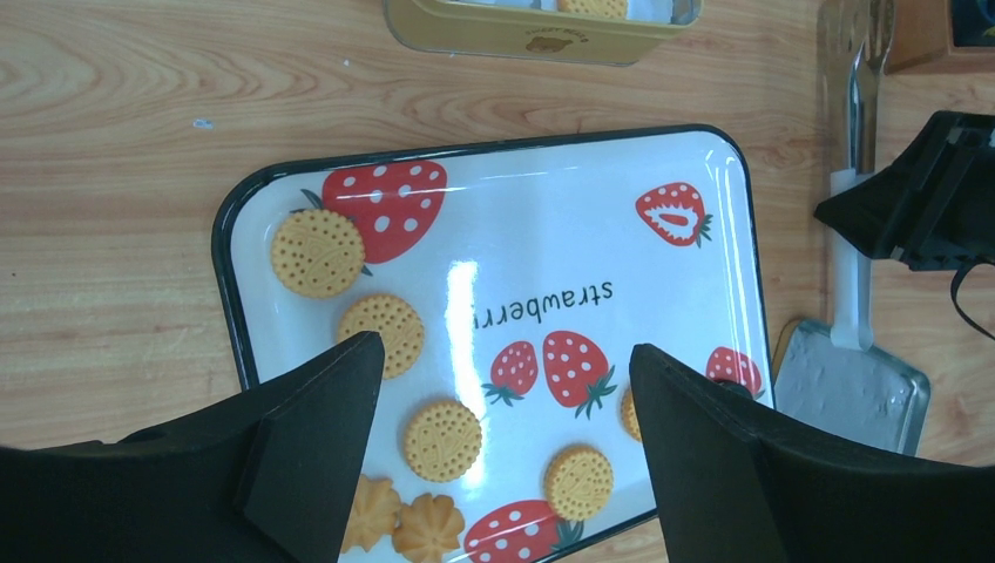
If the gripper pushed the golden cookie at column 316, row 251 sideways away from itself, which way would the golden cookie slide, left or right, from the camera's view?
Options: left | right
left
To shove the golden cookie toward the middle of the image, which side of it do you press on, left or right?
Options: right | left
left
